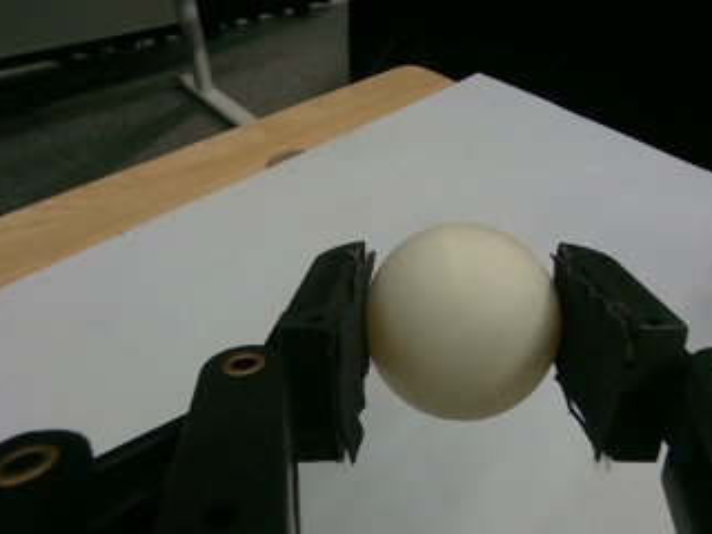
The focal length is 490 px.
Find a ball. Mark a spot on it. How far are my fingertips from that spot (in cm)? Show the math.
Where the fingertips would meet: pixel (457, 300), depth ≈ 11.4 cm
Ball: pixel (463, 305), depth ≈ 8.4 cm
Forward = object depth - fingertip depth = 8.4 - 11.4 = -3.0 cm
Right of the fingertips ≈ -0.1 cm
Down from the fingertips ≈ -0.1 cm
Distance = √(forward² + right² + down²) = √((-3.0)² + (-0.1)² + (-0.1)²) = 3.0 cm
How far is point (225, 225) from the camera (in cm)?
32.8
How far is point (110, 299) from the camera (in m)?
0.274
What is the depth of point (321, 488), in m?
0.212
